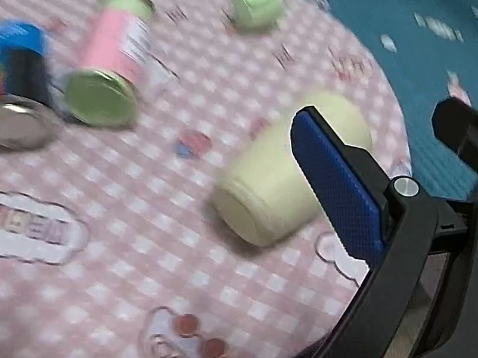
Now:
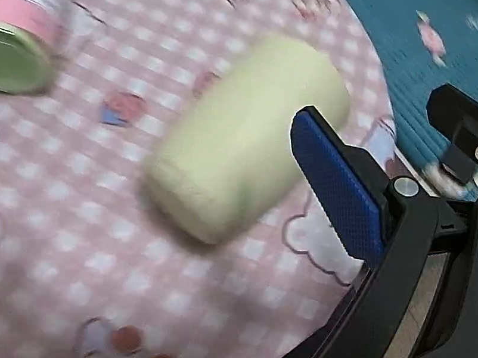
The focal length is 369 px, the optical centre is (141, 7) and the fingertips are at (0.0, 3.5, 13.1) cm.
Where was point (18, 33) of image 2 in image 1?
[118, 79]
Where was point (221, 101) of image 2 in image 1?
[271, 141]
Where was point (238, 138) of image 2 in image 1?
[286, 165]
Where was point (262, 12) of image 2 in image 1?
[307, 72]
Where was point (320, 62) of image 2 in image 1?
[351, 112]
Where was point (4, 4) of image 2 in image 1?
[103, 54]
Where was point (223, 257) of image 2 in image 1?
[267, 262]
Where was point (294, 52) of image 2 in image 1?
[330, 103]
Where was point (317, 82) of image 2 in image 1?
[347, 126]
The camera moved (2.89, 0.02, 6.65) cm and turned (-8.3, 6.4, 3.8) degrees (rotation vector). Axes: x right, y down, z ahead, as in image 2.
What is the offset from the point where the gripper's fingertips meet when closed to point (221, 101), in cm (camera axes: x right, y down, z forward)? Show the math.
In image 1: (271, 141)
Lens distortion: too large to triangulate
Depth ≈ 18.4 cm
Right of the camera ≈ 4.2 cm
Down from the camera ≈ 4.9 cm
Offset = (right, down, depth) − fingertips = (4.2, 4.9, 18.4) − (0.0, 3.5, 13.1) = (4.2, 1.4, 5.3) cm
Would the fingertips close on that exact spot? no
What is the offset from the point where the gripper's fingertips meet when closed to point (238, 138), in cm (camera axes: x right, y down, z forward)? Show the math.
In image 1: (286, 165)
Lens distortion: too large to triangulate
Depth ≈ 16.4 cm
Right of the camera ≈ 4.6 cm
Down from the camera ≈ 6.2 cm
Offset = (right, down, depth) − fingertips = (4.6, 6.2, 16.4) − (0.0, 3.5, 13.1) = (4.6, 2.7, 3.3) cm
Would the fingertips close on that exact spot? no
